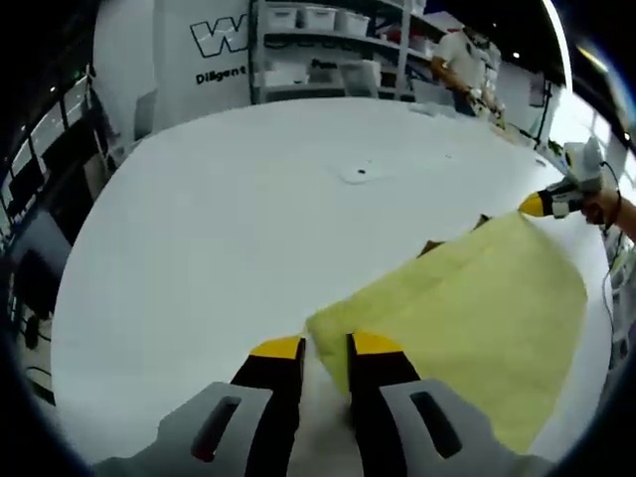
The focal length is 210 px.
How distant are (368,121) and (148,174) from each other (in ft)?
1.66

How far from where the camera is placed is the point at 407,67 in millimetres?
2163

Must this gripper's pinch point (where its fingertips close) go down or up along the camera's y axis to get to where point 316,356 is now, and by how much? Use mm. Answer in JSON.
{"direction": "down", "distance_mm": 22}

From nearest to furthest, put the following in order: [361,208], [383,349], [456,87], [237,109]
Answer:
[383,349] < [361,208] < [237,109] < [456,87]

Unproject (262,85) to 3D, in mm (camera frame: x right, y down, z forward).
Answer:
(-479, -1217, 1319)

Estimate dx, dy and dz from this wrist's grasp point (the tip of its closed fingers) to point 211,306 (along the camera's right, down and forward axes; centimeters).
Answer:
(-7.9, 0.0, 1.0)

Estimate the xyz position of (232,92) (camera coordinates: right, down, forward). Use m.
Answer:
(-0.947, -1.516, 1.672)

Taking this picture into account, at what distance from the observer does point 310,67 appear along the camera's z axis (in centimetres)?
183.3

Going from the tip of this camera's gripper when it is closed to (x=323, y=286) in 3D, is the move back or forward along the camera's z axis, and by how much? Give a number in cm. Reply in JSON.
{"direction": "forward", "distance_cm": 2.7}

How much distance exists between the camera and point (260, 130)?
394mm

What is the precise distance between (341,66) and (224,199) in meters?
1.48

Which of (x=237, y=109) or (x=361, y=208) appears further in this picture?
(x=237, y=109)

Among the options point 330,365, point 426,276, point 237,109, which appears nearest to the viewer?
point 330,365

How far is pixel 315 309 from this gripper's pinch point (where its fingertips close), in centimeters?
1.5

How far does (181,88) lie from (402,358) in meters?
2.47

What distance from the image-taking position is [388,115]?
53.9 centimetres

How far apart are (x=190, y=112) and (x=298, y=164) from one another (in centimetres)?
220.6

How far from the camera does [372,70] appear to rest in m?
0.90

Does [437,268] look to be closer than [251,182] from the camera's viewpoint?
Yes

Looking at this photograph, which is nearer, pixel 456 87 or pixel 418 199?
pixel 418 199

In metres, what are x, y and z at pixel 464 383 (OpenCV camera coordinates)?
(0.092, 0.094, 0.089)

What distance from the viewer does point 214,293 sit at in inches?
5.57

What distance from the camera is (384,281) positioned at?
146mm

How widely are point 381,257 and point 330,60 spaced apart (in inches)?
106.67

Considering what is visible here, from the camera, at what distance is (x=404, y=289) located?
0.14 metres

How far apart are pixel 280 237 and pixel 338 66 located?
1554 mm

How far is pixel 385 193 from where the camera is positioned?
0.777 ft
